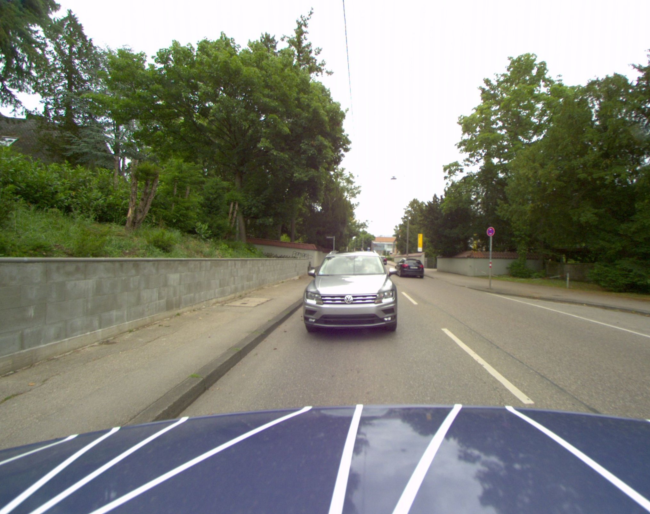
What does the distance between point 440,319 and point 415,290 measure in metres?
6.09

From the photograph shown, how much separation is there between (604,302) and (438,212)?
683 inches

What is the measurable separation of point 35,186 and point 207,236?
5714mm

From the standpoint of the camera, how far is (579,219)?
42.3ft

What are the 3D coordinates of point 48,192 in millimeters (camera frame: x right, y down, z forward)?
(-6558, -1543, 7978)

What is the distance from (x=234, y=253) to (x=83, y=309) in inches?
391

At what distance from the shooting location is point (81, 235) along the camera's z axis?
749cm

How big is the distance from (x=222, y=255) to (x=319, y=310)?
332 inches

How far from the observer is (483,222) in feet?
81.4

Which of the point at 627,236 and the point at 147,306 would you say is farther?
the point at 627,236

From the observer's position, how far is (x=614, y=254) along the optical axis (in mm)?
11457

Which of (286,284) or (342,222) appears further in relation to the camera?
(342,222)

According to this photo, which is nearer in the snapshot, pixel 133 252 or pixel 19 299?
pixel 19 299

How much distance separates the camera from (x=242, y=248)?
53.6 ft

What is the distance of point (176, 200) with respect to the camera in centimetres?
1129

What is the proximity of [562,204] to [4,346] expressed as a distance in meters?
18.0

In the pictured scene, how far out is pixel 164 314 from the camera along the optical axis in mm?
6279

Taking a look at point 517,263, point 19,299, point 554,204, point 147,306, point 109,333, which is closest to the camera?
point 19,299

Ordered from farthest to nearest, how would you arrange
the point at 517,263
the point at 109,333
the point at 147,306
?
the point at 517,263 → the point at 147,306 → the point at 109,333

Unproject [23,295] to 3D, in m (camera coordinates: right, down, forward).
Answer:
(-3.43, 0.45, 3.85)

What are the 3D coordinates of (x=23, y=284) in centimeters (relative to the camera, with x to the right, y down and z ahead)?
(-343, 32, 385)

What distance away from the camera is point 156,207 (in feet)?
37.0

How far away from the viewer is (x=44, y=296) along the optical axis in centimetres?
408
